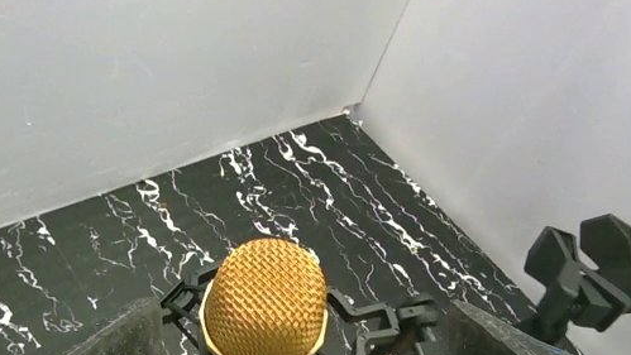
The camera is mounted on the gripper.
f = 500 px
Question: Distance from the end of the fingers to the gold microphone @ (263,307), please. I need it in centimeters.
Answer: 2.3 cm

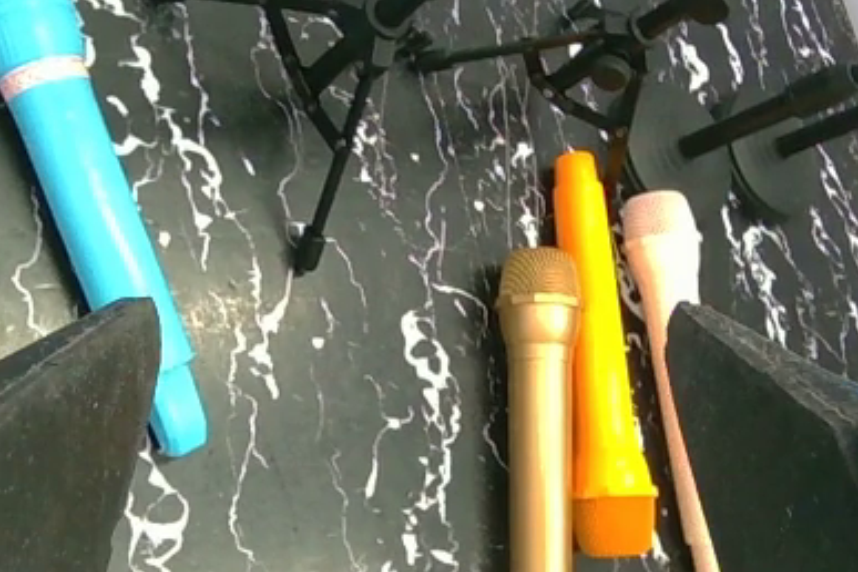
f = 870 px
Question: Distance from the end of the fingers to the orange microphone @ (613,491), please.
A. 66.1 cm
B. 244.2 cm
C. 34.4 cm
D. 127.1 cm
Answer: C

